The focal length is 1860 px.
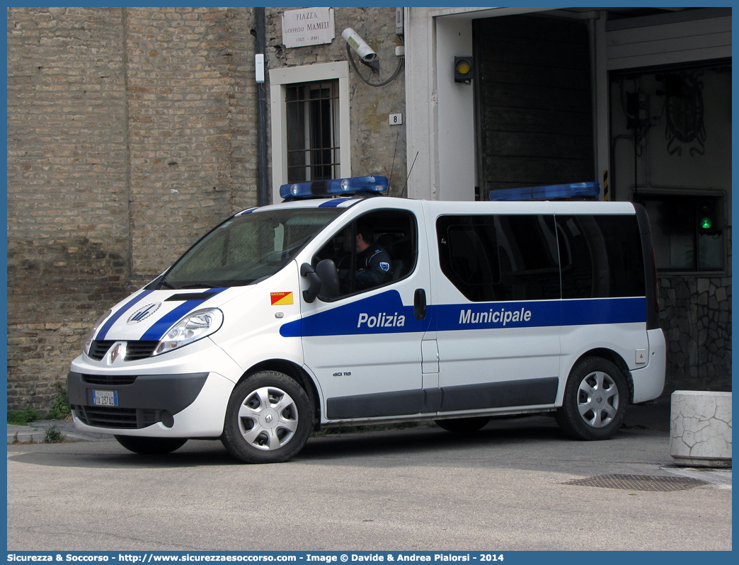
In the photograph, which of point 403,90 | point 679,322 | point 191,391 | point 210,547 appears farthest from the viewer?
point 679,322

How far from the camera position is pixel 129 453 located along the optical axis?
56.4 ft

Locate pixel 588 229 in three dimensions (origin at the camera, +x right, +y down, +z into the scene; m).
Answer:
(2.14, -0.51, 18.14)

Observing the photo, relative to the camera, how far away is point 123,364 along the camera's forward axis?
47.3ft

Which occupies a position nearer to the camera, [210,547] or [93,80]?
[210,547]

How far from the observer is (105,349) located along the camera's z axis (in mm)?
14920

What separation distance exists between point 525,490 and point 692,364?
744 inches

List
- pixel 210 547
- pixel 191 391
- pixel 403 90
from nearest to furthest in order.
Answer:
pixel 210 547 → pixel 191 391 → pixel 403 90

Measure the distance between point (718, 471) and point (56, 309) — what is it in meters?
12.2

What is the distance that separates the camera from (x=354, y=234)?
15707 mm

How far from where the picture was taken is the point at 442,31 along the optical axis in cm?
2429

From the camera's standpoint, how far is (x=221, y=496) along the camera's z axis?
39.9ft

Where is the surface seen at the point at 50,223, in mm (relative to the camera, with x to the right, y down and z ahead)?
(-4237, -785, 24702)

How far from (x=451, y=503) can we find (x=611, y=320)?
6885 mm

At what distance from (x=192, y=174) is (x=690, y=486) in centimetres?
1321

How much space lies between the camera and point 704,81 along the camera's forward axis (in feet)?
107

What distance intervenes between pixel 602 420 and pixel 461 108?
24.2ft

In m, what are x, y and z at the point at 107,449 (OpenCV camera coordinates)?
(-2.60, 1.66, 18.46)

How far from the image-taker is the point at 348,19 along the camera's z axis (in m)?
25.4

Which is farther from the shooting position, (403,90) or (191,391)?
(403,90)

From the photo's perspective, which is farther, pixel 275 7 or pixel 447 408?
pixel 275 7

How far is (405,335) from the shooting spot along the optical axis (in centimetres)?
1599

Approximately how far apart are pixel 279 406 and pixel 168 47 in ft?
38.0
